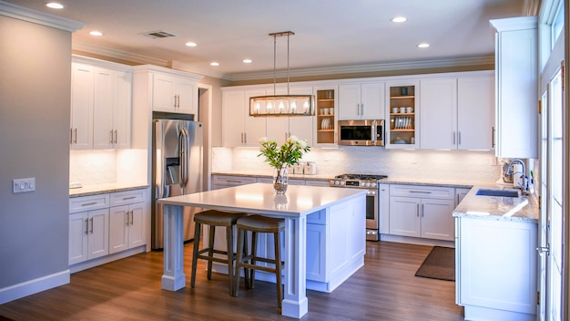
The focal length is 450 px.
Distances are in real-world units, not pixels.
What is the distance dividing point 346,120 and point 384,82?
79 centimetres

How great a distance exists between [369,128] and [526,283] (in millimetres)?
3700

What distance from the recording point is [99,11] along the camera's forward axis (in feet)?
13.7

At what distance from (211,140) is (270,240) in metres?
3.48

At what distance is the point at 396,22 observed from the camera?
4500 mm

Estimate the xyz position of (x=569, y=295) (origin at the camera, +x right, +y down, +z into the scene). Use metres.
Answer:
(1.00, 0.48, 1.59)

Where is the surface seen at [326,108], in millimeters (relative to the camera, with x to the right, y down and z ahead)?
(650, -822, 7121)

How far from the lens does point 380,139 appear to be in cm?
663

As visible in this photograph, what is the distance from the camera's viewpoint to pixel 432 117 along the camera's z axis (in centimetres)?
632

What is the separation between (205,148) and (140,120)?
1835mm

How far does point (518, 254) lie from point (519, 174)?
2299mm

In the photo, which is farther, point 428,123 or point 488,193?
point 428,123

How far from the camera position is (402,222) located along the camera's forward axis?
6.25 metres

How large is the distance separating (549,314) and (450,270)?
2.44m

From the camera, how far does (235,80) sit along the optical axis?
8.07m

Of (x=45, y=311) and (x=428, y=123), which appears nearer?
(x=45, y=311)

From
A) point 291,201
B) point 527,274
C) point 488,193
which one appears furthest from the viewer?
point 488,193

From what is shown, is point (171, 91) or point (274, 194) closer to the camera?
point (274, 194)

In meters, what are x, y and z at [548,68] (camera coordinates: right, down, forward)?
(1.48, -0.51, 2.54)

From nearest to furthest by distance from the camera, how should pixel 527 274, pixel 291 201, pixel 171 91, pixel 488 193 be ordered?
pixel 527 274 < pixel 291 201 < pixel 488 193 < pixel 171 91

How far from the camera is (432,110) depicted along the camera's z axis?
20.7ft

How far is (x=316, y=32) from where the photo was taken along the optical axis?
493cm

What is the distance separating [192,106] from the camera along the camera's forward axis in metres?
6.55
